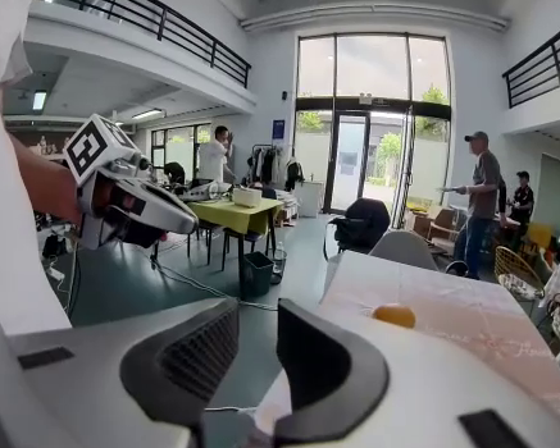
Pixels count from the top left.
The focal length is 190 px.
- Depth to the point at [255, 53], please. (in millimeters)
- 4053 millimeters
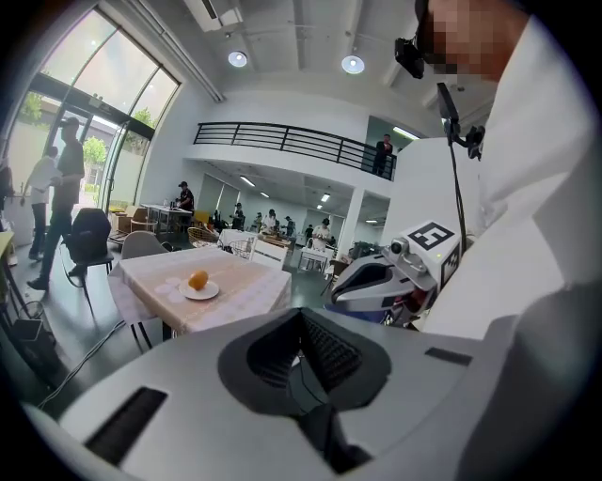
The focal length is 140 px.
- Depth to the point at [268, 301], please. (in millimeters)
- 577 millimeters
